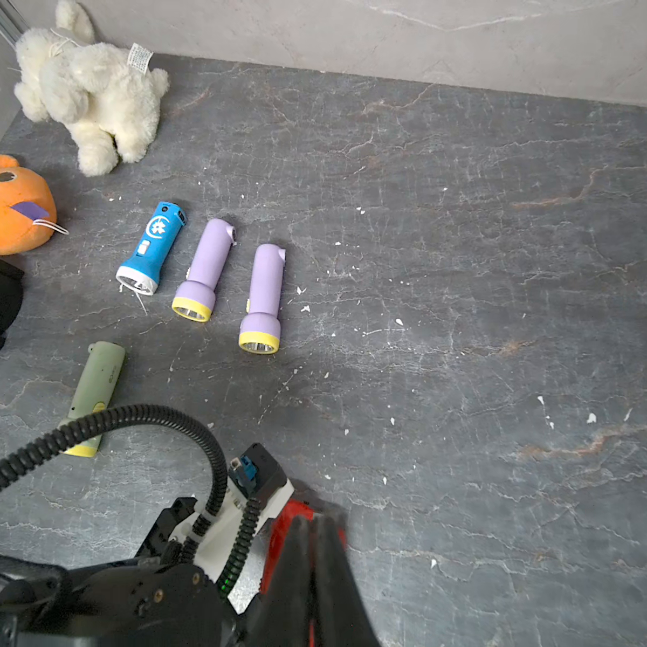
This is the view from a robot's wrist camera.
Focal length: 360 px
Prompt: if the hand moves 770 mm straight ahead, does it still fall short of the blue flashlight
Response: Nope.

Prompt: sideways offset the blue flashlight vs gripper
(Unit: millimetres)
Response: Left by 218 mm.

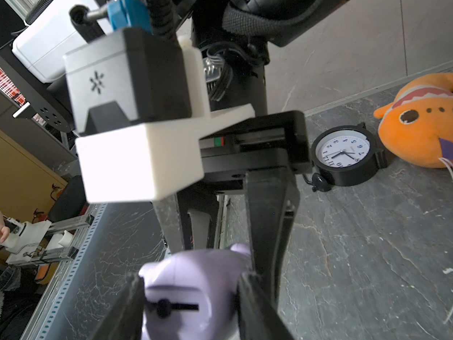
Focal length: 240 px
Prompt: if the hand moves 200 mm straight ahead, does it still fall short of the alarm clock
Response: Yep.

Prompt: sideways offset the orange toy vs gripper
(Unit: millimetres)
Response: Right by 323 mm.

